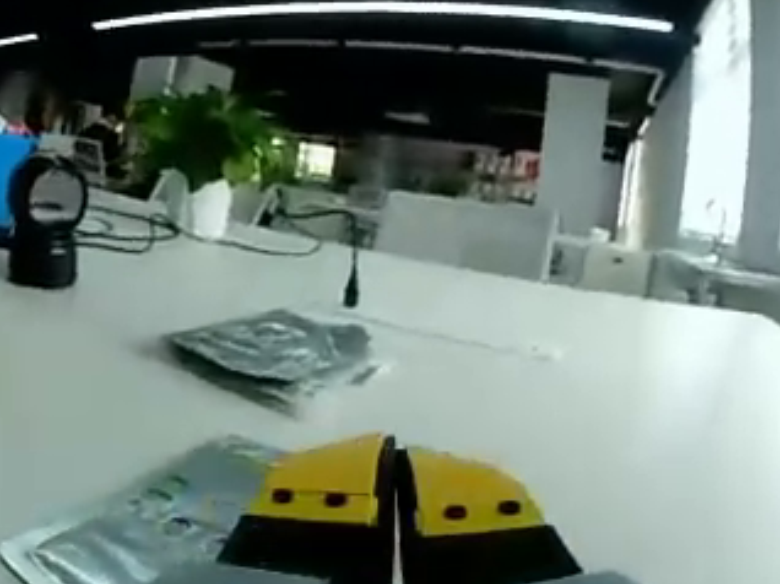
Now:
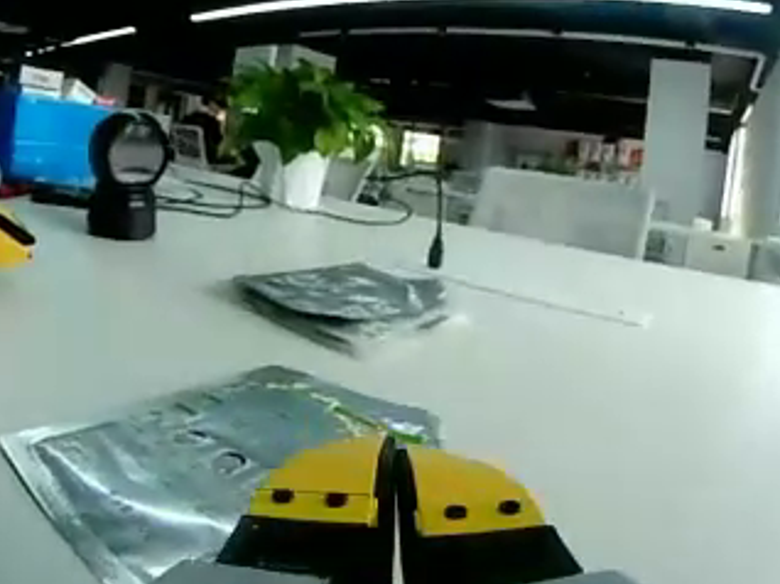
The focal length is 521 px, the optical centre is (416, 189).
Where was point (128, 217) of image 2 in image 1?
[51, 264]
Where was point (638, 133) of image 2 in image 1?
[535, 146]
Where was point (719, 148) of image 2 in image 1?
[616, 159]
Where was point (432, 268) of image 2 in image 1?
[350, 307]
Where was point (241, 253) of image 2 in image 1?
[163, 299]
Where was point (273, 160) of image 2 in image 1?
[180, 187]
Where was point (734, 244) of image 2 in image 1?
[632, 256]
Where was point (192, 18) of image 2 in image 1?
[94, 26]
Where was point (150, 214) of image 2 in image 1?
[71, 259]
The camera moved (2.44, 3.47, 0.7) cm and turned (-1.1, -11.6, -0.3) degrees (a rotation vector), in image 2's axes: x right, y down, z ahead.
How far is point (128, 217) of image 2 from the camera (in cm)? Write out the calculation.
Match in image 1: (51, 264)
Lens distortion: too large to triangulate
Depth ≈ 47.6 cm
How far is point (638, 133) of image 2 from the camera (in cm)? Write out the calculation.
Match in image 1: (535, 146)
Lens distortion: too large to triangulate
Depth ≈ 485.7 cm
